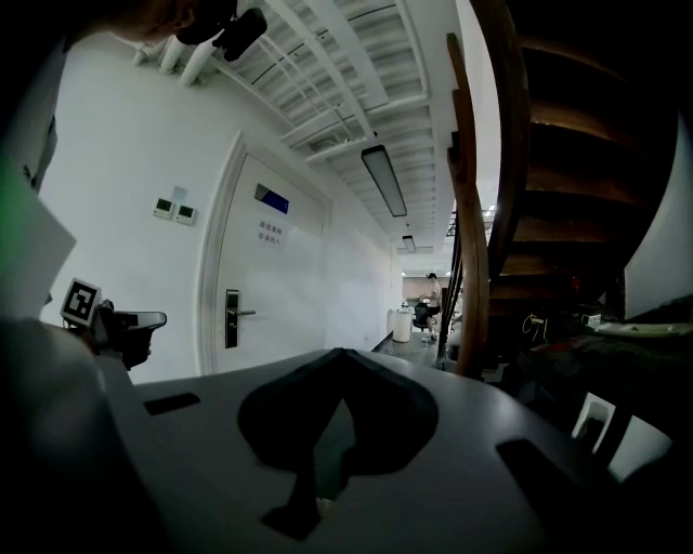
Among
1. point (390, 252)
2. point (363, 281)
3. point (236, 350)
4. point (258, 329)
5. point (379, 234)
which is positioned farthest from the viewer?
point (390, 252)

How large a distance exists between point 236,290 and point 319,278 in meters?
0.791

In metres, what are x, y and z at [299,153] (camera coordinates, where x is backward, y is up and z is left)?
(-1.235, 1.057, 0.414)

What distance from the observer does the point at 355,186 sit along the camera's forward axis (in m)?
2.059

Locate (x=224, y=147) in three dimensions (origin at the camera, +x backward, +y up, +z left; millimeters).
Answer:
(-681, 728, 710)

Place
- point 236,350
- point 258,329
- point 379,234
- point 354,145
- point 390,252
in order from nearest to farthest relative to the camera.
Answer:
1. point 236,350
2. point 258,329
3. point 354,145
4. point 379,234
5. point 390,252

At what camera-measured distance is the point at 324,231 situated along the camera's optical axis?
1.581 m

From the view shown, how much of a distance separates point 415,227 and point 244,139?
10.621 ft

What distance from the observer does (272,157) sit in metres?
0.994

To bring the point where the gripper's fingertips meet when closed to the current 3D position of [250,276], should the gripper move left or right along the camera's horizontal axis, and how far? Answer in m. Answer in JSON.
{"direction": "left", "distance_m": 0.571}

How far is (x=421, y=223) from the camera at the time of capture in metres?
2.976

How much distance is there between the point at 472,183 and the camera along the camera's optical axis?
2.764 feet

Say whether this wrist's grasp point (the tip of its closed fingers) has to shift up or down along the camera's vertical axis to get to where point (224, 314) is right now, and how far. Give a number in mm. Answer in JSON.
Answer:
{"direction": "down", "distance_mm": 179}

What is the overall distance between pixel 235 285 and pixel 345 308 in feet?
4.462

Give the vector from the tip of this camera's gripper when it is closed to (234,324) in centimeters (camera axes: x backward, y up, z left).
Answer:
(-69.0, -24.5, 62.5)

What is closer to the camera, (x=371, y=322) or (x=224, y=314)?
(x=224, y=314)

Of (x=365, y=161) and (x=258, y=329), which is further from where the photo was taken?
(x=365, y=161)

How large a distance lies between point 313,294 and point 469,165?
4.977 feet

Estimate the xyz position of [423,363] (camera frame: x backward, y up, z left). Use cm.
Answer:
(-239.7, -155.1, -132.1)

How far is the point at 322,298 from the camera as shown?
1.540m

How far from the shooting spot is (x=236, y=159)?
0.755m

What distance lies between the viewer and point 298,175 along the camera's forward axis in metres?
1.237

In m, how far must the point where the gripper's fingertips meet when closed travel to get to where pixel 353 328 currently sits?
2.160

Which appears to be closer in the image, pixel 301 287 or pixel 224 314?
pixel 224 314

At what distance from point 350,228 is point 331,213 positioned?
1.454 feet

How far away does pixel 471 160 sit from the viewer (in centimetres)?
71.7

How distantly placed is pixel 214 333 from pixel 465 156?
6.131 feet
